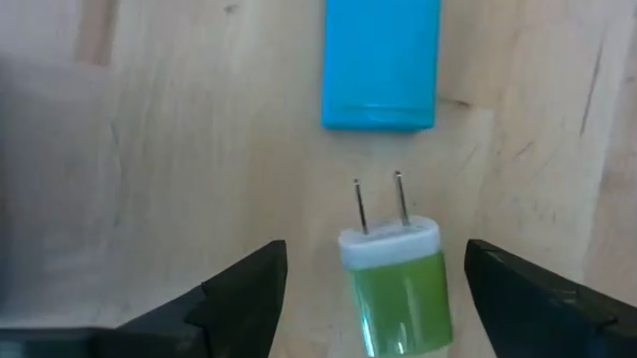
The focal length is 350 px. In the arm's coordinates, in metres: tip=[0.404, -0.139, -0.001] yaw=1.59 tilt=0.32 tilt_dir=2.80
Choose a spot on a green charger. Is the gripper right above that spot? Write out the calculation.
Green charger: pixel (392, 255)
Going straight down, the gripper lands at: (379, 253)
Offset right in the picture ≈ 0.000 m
Offset up in the picture ≈ 0.004 m
Picture right, in the arm's axes = (cos(yaw), sin(yaw)) = (cos(1.59), sin(1.59)) = (-0.019, 1.000)
Picture up, in the arm's axes = (-sin(yaw), cos(yaw)) = (-1.000, -0.019)
Move = offset right * picture right + offset up * picture up = 0.000 * (-0.019, 1.000) + 0.004 * (-1.000, -0.019) = (-0.004, 0.000) m
Target = tip + move = (0.404, -0.139) + (-0.004, 0.000) = (0.400, -0.139) m
Distance to move = sqrt((-0.004)^2 + 0.000^2) = 0.004 m
Lined up (within 0.02 m)? 0.004 < 0.02, so yes
